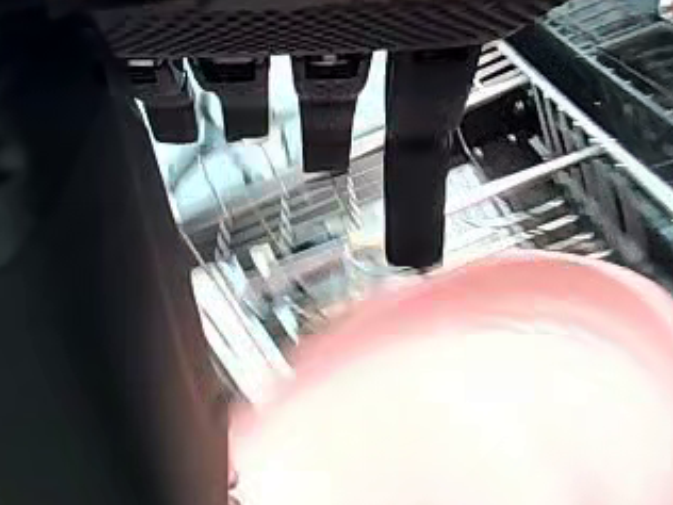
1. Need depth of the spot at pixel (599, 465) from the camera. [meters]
0.207 m.
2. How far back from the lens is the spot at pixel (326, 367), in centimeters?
30.0 cm.
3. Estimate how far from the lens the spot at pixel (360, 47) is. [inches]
3.2 in.
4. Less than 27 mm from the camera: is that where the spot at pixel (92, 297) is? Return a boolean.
False
